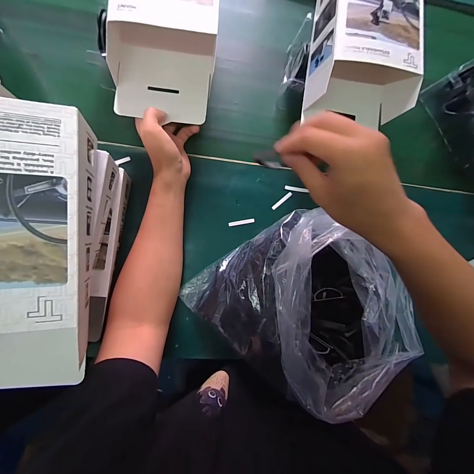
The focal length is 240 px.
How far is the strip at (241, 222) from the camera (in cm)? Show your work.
Endpoints: (228, 225), (254, 220)
Physical size ≈ 4.7 cm
Size in the image = √((254 - 228)² + (225 - 220)²) = 26 px
Distance = focal length · physical size / size in the image = 240 · 4.7 / 26 = 43.4 cm
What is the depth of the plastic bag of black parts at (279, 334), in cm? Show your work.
Endpoints: (206, 267), (366, 413)
Physical size ≈ 31.9 cm
Size in the image = √((366 - 206)² + (413 - 267)²) = 217 px
Distance = focal length · physical size / size in the image = 240 · 31.9 / 217 = 35.3 cm
